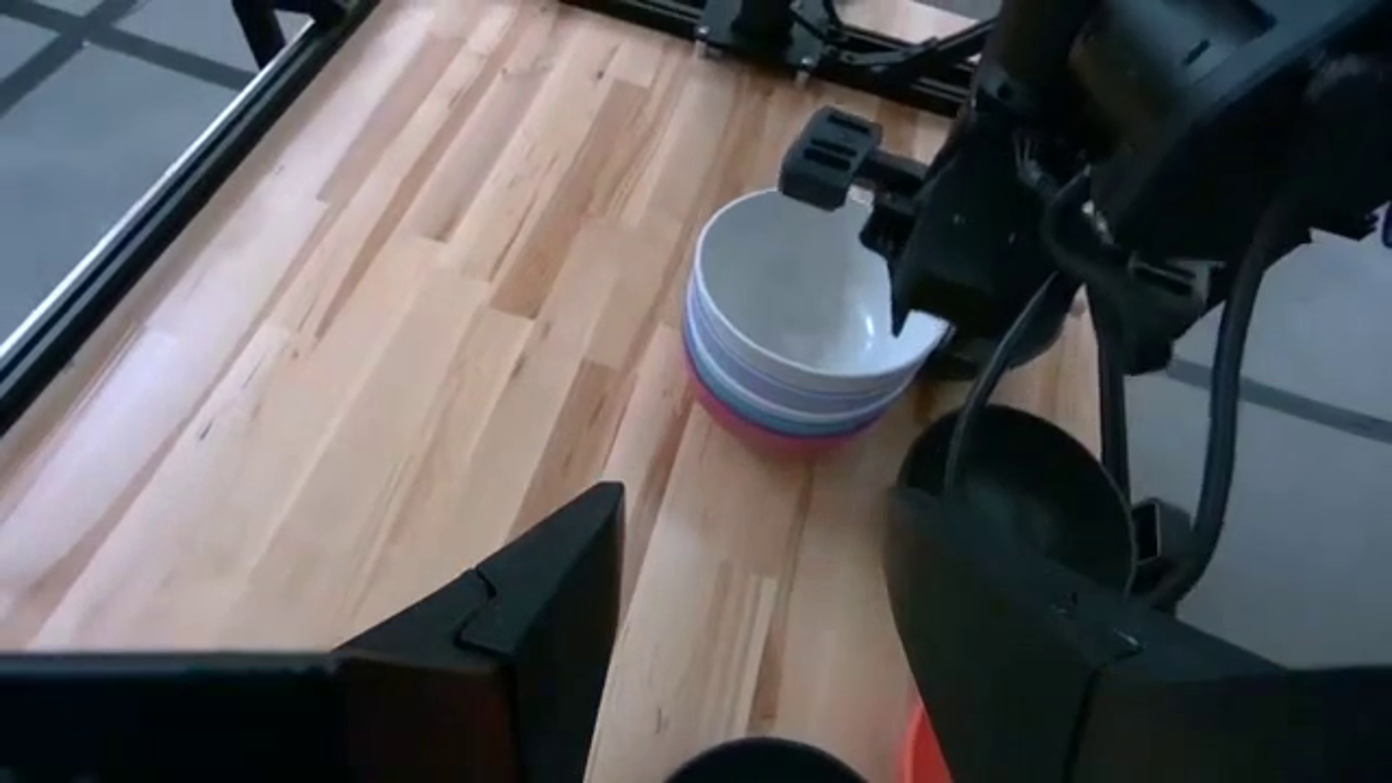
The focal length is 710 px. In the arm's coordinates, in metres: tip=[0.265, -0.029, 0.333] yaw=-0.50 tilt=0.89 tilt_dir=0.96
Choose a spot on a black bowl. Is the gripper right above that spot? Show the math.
Black bowl: pixel (1036, 490)
Where the gripper would land: (638, 732)
Error right in the picture ≈ 0.261 m
Error up in the picture ≈ 0.148 m
Picture right, in the arm's axes = (cos(yaw), sin(yaw)) = (cos(-0.50), sin(-0.50)) = (0.878, -0.479)
Picture up, in the arm's axes = (-sin(yaw), cos(yaw)) = (0.479, 0.878)
Move = error right * picture right + error up * picture up = 0.261 * (0.878, -0.479) + 0.148 * (0.479, 0.878) = (0.300, 0.005) m
Goal = tip + move = (0.265, -0.029) + (0.300, 0.005) = (0.565, -0.024) m
Distance to move = sqrt(0.300^2 + 0.005^2) = 0.300 m
Lined up (within 0.02 m)? 0.300 >= 0.02, so no
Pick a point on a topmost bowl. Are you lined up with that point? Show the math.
Topmost bowl: pixel (790, 279)
Where the gripper would land: (638, 732)
Error right in the picture ≈ 0.089 m
Error up in the picture ≈ 0.281 m
Picture right, in the arm's axes = (cos(yaw), sin(yaw)) = (cos(-0.50), sin(-0.50)) = (0.878, -0.479)
Picture up, in the arm's axes = (-sin(yaw), cos(yaw)) = (0.479, 0.878)
Move = error right * picture right + error up * picture up = 0.089 * (0.878, -0.479) + 0.281 * (0.479, 0.878) = (0.213, 0.204) m
Goal = tip + move = (0.265, -0.029) + (0.213, 0.204) = (0.478, 0.175) m
Distance to move = sqrt(0.213^2 + 0.204^2) = 0.295 m
Lined up (within 0.02 m)? 0.295 >= 0.02, so no
